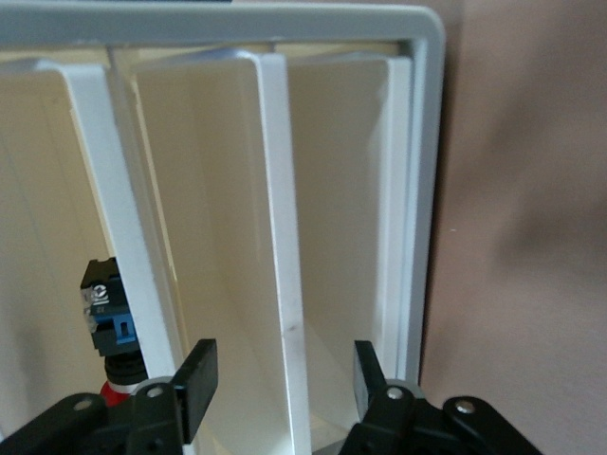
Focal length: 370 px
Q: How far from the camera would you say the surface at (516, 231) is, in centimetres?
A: 16.2 cm.
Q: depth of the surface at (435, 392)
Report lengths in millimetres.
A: 236 mm.
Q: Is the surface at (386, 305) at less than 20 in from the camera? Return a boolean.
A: True
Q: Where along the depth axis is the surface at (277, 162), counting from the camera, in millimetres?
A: 149 mm.
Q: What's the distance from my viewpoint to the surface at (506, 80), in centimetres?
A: 15.4 cm.
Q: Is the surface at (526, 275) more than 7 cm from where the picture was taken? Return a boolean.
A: True
